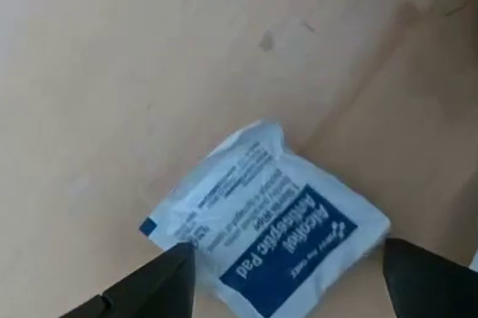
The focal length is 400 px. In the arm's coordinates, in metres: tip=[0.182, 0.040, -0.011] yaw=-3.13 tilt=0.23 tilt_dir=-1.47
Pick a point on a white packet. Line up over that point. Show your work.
White packet: pixel (280, 228)
Where the gripper would land: (286, 254)
Offset right in the image ≈ -0.002 m
Offset up in the image ≈ 0.007 m
Image right, in the arm's axes = (cos(yaw), sin(yaw)) = (cos(-3.13), sin(-3.13)) = (-1.000, -0.012)
Image up, in the arm's axes = (-sin(yaw), cos(yaw)) = (0.012, -1.000)
Move = offset right × image right + offset up × image up = -0.002 × (-1.000, -0.012) + 0.007 × (0.012, -1.000) = (0.002, -0.007) m
Goal = tip + move = (0.182, 0.040) + (0.002, -0.007) = (0.184, 0.033) m
Length of the move = √(0.002² + (-0.007)²) = 0.007 m
Already lined up (within 0.02 m)? 0.007 < 0.02, so yes
